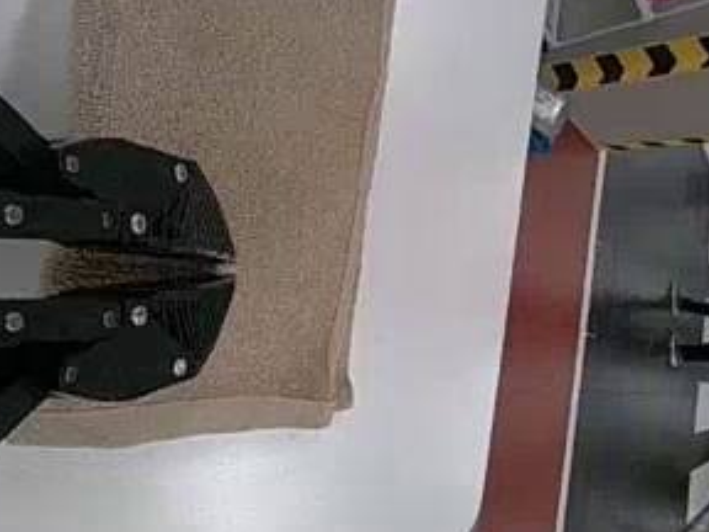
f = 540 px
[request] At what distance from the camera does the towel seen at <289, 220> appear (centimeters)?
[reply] approx. 28 cm
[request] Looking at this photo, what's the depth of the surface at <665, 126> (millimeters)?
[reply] approx. 2346 mm
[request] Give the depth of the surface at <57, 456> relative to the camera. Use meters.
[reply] approx. 0.21 m
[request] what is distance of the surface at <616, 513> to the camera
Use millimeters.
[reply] approx. 3409 mm
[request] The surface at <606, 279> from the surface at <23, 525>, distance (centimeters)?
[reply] approx. 325 cm
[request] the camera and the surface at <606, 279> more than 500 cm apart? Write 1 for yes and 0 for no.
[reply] 0
